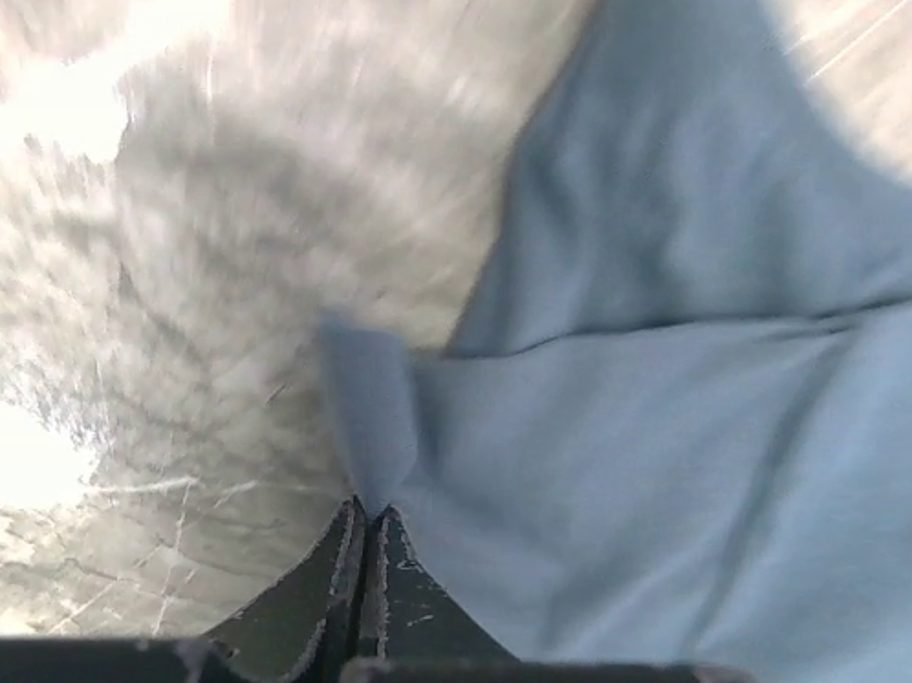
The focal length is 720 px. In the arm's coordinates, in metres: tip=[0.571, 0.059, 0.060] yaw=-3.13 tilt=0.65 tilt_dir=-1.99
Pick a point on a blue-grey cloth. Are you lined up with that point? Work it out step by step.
Blue-grey cloth: at (694, 431)
Spot straight below the gripper: (335, 462)
Error right in the image ≈ 0.098 m
Error up in the image ≈ 0.004 m
Image right, in the arm's axes = (cos(yaw), sin(yaw)) = (cos(-3.13), sin(-3.13)) = (-1.000, -0.012)
Image up, in the arm's axes = (-sin(yaw), cos(yaw)) = (0.012, -1.000)
Move = error right · image right + error up · image up = 0.098 · (-1.000, -0.012) + 0.004 · (0.012, -1.000) = (-0.098, -0.005) m
Goal = tip + move = (0.571, 0.059) + (-0.098, -0.005) = (0.473, 0.054) m
Distance to move = √((-0.098)² + (-0.005)²) = 0.098 m
Lined up (within 0.02 m)? 0.098 ≥ 0.02, so no
